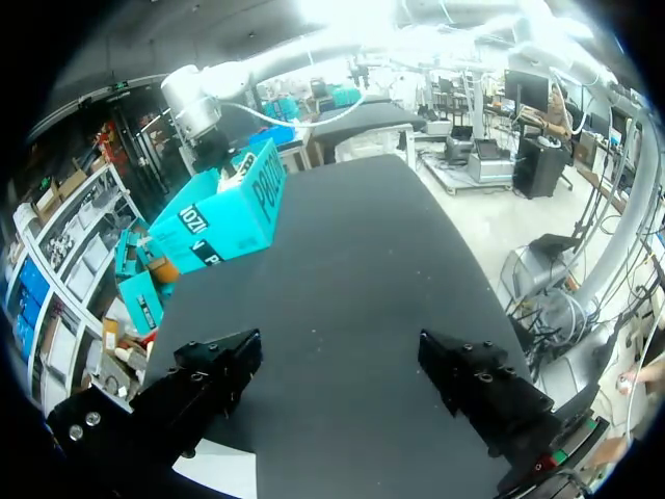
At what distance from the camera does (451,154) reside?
6.223 ft

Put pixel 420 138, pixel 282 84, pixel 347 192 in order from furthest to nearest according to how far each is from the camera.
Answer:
pixel 282 84 → pixel 420 138 → pixel 347 192

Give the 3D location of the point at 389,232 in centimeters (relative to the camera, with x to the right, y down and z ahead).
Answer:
(9.6, -4.7, 41.7)

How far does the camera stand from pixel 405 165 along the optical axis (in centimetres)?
61.6

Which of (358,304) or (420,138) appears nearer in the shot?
(358,304)

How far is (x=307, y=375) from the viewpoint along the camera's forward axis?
259mm

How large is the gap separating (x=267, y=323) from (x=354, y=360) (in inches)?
6.03

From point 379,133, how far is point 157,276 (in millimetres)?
1809

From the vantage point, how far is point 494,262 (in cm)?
112.7

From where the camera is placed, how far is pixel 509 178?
1512 millimetres

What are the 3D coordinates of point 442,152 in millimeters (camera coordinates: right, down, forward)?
(1214, -1233, 2185)

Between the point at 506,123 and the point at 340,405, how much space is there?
4.594 metres

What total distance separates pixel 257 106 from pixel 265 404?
1918 millimetres

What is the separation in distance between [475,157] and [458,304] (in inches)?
72.77

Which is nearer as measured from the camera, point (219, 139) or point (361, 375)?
point (361, 375)

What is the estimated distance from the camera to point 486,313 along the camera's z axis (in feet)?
0.843

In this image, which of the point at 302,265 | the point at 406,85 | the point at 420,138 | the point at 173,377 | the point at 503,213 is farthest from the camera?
the point at 406,85

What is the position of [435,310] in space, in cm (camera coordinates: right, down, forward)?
(13.7, 7.6, 28.5)

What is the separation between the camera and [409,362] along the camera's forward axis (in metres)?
0.244

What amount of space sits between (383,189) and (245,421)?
561mm

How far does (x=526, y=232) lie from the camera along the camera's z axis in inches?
47.87

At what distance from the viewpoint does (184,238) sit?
1.319ft

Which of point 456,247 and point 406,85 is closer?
point 456,247
